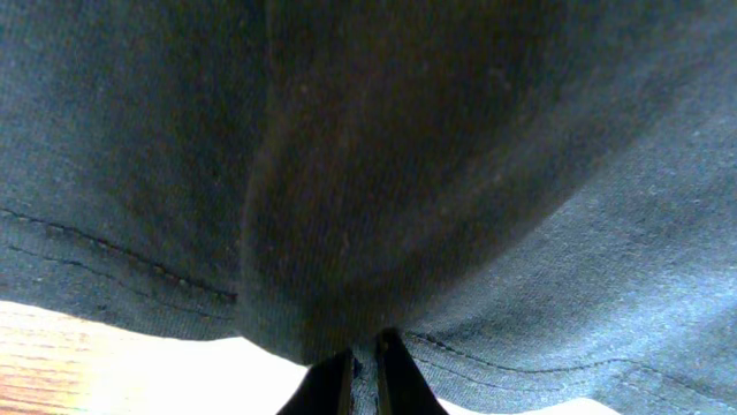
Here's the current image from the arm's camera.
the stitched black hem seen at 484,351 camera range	10 centimeters
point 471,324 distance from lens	10 centimeters
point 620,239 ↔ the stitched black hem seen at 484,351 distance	4 centimeters
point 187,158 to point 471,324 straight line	8 centimeters
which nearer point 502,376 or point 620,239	point 620,239
